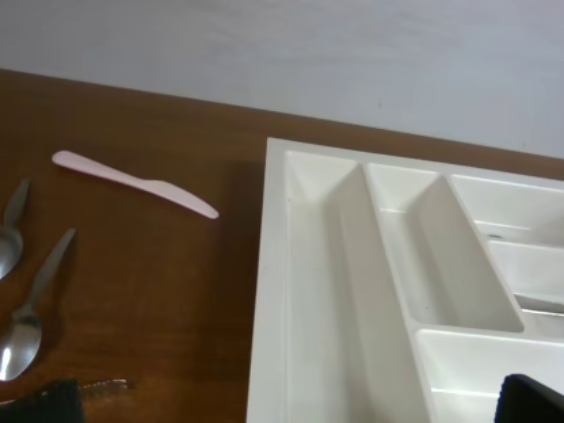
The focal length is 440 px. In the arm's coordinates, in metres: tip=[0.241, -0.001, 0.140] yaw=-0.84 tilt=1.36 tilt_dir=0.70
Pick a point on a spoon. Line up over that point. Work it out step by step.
Spoon: pixel (12, 350)
Going straight down, the gripper lands: below the picture
Error right in the picture ≈ -0.140 m
Error up in the picture ≈ 0.104 m
Picture right, in the arm's axes = (cos(yaw), sin(yaw)) = (cos(-0.84), sin(-0.84)) = (0.667, -0.745)
Picture up, in the arm's axes = (-sin(yaw), cos(yaw)) = (0.745, 0.667)
Move = error right · picture right + error up · picture up = -0.140 · (0.667, -0.745) + 0.104 · (0.745, 0.667) = (-0.016, 0.174) m
Target = tip + move = (0.241, -0.001) + (-0.016, 0.174) = (0.225, 0.173) m
Length of the move = √((-0.016)² + 0.174²) = 0.175 m
Lined up to begin with (within 0.02 m)? 0.175 ≥ 0.02, so no
